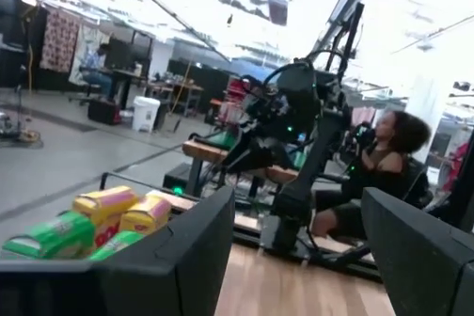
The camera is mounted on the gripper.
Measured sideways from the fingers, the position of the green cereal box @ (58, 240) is 0.221 m to the left.
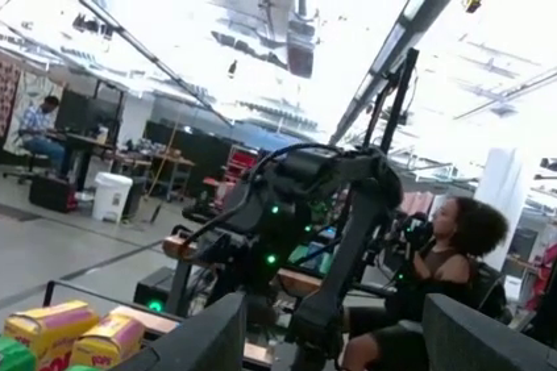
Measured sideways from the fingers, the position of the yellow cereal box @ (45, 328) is 0.240 m to the left.
